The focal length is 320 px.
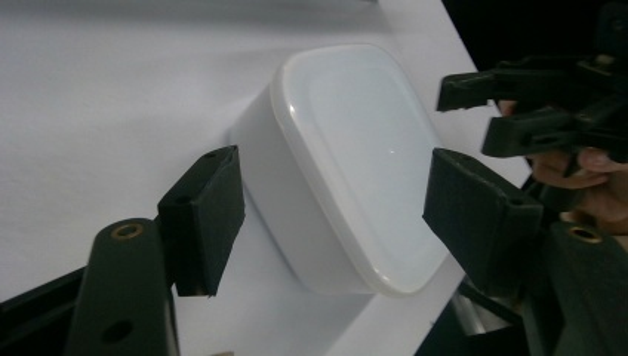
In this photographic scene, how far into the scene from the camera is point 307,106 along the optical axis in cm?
13.8

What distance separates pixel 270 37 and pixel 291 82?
11.1cm

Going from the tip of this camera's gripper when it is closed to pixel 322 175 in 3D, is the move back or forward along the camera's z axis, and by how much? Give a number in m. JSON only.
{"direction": "forward", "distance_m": 0.024}

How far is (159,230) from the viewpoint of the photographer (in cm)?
7.0

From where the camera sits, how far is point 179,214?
2.74 inches

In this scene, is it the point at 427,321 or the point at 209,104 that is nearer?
the point at 209,104

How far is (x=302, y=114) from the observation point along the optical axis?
0.136 metres

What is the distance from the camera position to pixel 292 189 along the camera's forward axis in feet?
0.507

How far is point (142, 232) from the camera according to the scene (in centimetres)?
6.9

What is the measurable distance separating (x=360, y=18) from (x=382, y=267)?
0.922 feet

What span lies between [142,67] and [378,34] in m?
0.259

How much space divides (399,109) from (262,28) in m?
0.116

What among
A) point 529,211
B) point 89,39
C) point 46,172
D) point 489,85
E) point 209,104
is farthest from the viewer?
point 489,85

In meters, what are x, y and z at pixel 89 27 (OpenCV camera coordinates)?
(-0.107, -0.072, 0.151)

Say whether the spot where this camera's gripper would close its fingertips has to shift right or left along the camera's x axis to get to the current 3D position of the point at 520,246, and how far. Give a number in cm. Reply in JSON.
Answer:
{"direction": "right", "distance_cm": 3.9}

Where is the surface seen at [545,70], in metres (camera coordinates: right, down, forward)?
(0.164, -0.076, 0.226)

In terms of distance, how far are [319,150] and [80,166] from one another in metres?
0.099

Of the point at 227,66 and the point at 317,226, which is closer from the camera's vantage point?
the point at 317,226

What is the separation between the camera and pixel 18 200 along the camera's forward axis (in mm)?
115

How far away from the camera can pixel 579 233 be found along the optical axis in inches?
2.75

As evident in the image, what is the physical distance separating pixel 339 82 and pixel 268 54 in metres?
0.091

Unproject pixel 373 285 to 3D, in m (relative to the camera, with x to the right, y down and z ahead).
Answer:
(0.026, 0.046, 0.138)

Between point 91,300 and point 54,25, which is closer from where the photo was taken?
point 91,300

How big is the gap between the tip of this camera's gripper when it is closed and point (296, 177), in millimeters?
42

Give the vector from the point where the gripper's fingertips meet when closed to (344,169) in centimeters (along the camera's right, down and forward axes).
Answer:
(0.3, -0.6, 2.7)

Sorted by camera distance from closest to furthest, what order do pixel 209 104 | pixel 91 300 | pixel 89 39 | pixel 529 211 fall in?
1. pixel 91 300
2. pixel 529 211
3. pixel 89 39
4. pixel 209 104

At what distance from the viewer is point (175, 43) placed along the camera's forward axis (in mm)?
179
